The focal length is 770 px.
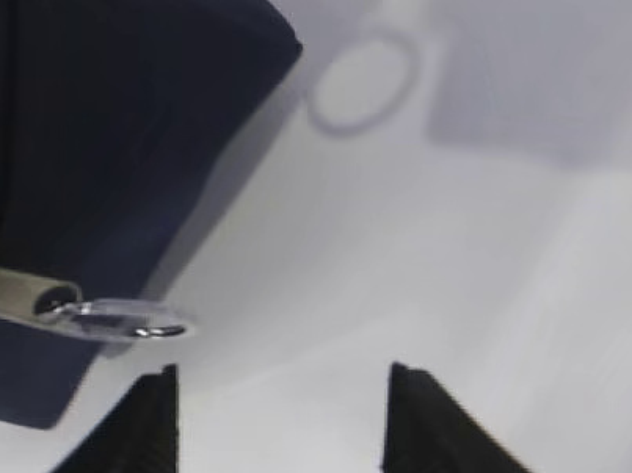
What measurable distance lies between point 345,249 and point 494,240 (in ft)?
0.14

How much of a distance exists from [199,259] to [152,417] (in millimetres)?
148

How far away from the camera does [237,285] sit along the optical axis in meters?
0.24

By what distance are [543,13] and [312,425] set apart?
0.14 meters

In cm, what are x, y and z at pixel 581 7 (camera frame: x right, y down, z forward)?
(7.3, -6.3, 21.9)

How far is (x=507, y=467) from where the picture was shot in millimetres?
89

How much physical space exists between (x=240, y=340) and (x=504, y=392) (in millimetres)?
80

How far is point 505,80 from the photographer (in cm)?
22.3

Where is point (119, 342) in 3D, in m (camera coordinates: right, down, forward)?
(-0.064, 0.035, 0.250)

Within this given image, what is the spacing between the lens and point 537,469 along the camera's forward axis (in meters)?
0.21

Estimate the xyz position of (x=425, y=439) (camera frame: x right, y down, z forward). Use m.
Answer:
(0.013, 0.025, 0.094)

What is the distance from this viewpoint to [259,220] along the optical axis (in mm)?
240

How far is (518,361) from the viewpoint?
0.21m

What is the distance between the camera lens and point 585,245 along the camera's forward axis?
0.698 feet

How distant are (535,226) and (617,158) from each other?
0.03 metres

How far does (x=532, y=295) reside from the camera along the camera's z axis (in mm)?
215

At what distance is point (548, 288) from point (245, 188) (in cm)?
9.5

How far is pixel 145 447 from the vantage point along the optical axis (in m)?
0.09
